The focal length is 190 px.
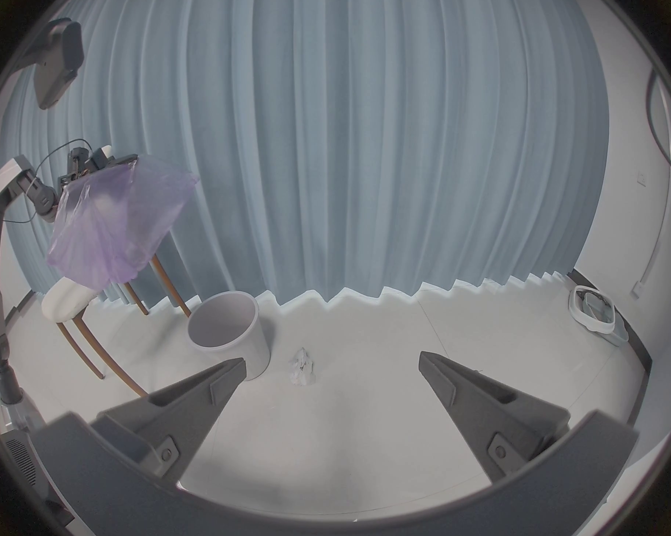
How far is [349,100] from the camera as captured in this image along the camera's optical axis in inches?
17.45

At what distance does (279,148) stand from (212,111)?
0.262 m

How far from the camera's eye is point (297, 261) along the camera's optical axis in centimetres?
77.5

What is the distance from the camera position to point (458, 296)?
85.0 cm

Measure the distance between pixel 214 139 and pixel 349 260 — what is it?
673 millimetres

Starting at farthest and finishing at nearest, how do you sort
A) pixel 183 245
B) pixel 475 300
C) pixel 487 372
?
pixel 475 300 → pixel 183 245 → pixel 487 372

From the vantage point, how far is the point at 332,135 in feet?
1.570

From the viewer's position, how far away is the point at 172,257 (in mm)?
678

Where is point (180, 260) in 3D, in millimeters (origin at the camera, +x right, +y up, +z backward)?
(-707, 34, -708)

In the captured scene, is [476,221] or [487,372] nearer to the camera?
[487,372]

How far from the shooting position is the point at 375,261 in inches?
29.24

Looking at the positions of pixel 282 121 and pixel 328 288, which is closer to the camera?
pixel 282 121

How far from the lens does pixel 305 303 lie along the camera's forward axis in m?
0.854

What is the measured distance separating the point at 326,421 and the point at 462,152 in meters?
0.967

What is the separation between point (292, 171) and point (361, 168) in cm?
23.3

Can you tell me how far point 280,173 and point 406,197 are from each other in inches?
17.17

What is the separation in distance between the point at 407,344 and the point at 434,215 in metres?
0.488

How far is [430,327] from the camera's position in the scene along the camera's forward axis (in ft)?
2.348

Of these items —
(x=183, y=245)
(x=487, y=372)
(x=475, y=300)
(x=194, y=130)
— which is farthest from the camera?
(x=475, y=300)

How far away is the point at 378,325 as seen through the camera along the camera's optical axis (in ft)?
2.444

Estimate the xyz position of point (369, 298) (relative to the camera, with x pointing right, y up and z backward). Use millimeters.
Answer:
(159, -143, -875)

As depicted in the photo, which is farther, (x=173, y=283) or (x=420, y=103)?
(x=173, y=283)

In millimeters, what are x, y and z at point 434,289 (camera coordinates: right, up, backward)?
(509, -112, -901)
